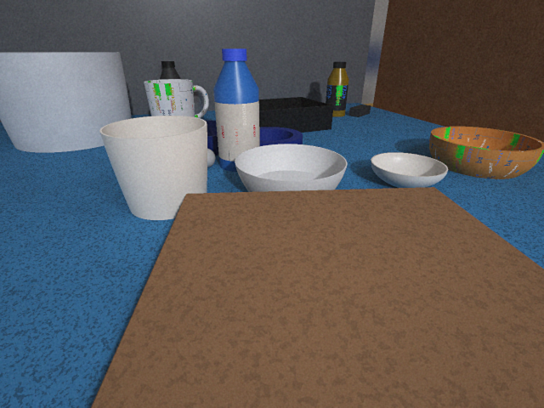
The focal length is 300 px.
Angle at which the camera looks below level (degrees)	28°
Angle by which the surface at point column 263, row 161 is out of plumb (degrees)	23°
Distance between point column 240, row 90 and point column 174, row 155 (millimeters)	144 millimetres
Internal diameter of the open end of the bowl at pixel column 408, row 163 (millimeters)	83 millimetres
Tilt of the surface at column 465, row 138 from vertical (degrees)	12°
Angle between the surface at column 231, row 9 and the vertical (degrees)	0°
